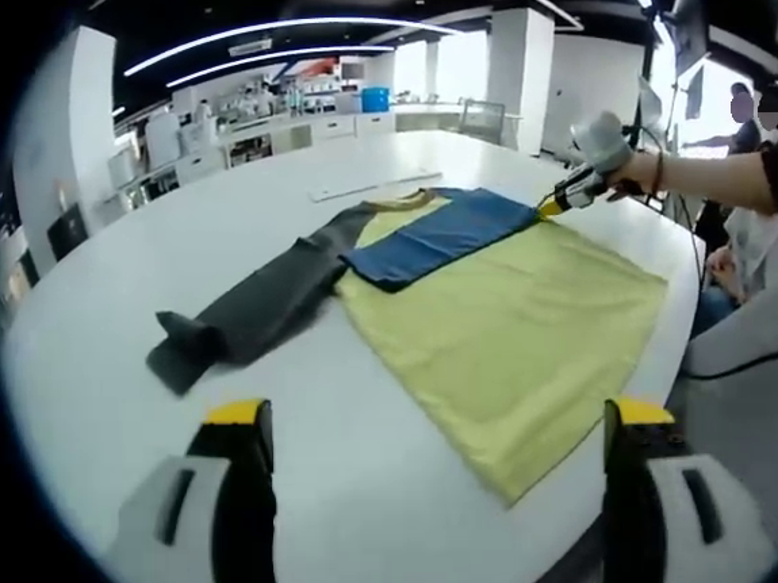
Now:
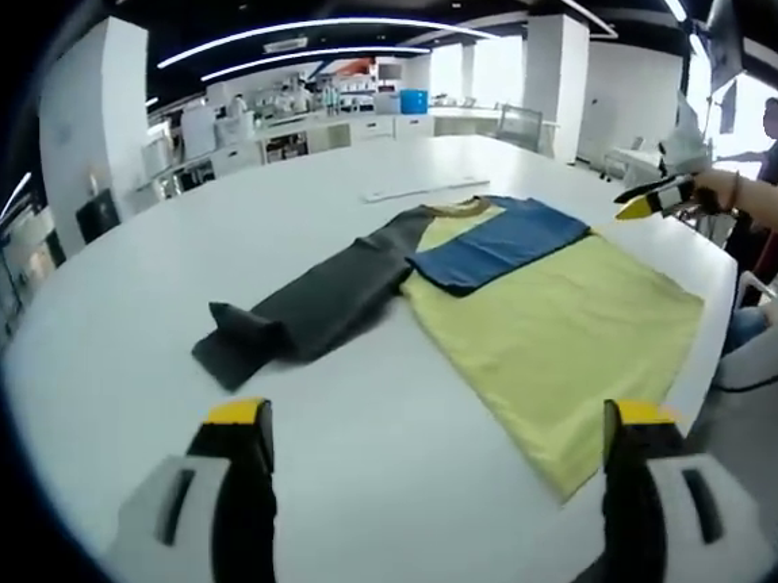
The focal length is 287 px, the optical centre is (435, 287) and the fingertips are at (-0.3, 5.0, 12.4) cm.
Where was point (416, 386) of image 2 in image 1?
[346, 386]
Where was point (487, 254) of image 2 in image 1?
[426, 247]
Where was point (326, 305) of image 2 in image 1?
[263, 307]
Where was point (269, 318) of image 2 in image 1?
[208, 324]
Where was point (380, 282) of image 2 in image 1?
[314, 282]
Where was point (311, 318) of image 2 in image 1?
[247, 322]
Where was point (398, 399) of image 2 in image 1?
[328, 401]
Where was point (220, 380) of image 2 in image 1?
[172, 386]
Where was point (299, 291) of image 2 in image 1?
[239, 295]
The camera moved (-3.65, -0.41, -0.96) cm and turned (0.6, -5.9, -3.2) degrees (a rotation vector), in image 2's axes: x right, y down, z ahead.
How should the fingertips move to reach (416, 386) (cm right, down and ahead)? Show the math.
Same point in image 1: (346, 386)
Lens distortion: too large to triangulate
Estimated depth ≈ 22.0 cm
Right of the camera ≈ -1.6 cm
Down from the camera ≈ 7.9 cm
Offset = (right, down, depth) − fingertips = (-1.6, 7.9, 22.0) − (-0.3, 5.0, 12.4) = (-1.3, 2.9, 9.6) cm
If I closed now, would that point be between the fingertips? no
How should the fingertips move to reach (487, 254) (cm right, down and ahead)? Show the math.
Same point in image 1: (426, 247)
Lens distortion: small
With the camera's turn undone = (426, 247) rotated by (-0.6, 5.9, 3.2) degrees = (458, 250)
Shift in x = 458 − 487 = -29 px
Pixels from centre = 458 − 435 = 23 px
Depth = (focal length × move right − pixels from centre × move ahead) ÷ shift = (287 × (-3.65) − 23 × (-0.96)) ÷ (-29) = (-1047.55 − (-22.08)) ÷ (-29) = -1025.47 ÷ (-29) = 35.4 cm
Right of the camera = (x − centre x) × depth ÷ focal length = (487 − 435) × 35.4 ÷ 287 = 6.4 cm
Down from the camera = (y − centre y) × depth ÷ focal length = (254 − 287) × 35.4 ÷ 287 = -4.1 cm
Offset = (right, down, depth) − fingertips = (6.4, -4.1, 35.4) − (-0.3, 5.0, 12.4) = (6.7, -9.1, 23.0) cm
If I closed now, would that point be between the fingertips? no
